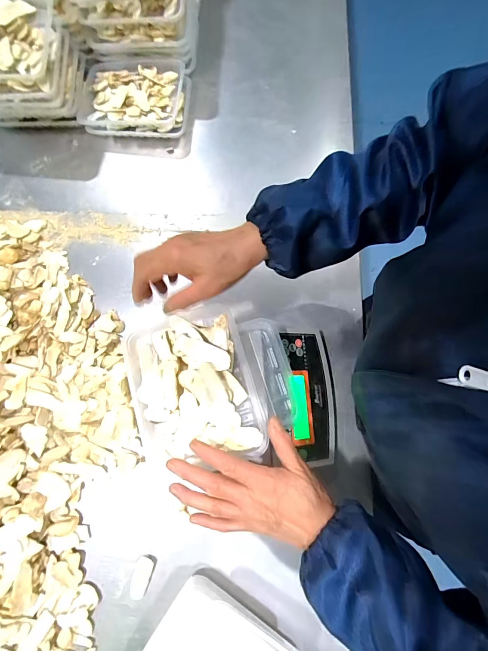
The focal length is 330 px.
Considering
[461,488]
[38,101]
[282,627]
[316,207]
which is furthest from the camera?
[38,101]

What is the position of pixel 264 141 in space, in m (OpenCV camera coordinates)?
(0.038, -0.333, 0.591)

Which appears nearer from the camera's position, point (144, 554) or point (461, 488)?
point (461, 488)

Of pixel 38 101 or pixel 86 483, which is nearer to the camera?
pixel 86 483

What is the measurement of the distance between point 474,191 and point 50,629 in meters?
0.655

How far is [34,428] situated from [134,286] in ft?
0.800

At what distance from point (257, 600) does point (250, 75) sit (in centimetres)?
85.4

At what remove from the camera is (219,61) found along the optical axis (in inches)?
23.90

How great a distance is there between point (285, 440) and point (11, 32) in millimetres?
682

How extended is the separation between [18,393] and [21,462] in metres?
0.088

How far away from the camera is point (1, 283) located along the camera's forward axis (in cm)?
46.5

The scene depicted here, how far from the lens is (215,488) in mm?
312

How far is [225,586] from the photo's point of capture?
1.453ft

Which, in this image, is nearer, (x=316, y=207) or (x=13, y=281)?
(x=316, y=207)

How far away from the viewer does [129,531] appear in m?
0.459

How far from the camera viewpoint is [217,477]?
0.317 m

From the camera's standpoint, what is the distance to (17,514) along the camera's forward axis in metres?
0.423

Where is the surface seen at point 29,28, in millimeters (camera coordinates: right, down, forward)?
(-315, -436, 480)

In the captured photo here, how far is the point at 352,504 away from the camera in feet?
1.019

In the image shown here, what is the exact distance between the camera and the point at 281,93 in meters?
0.608

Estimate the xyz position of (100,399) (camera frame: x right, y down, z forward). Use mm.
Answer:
(-202, 105, 460)

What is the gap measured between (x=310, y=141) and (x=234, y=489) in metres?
0.590

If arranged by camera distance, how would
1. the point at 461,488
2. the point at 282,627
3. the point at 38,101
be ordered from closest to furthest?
the point at 461,488, the point at 282,627, the point at 38,101
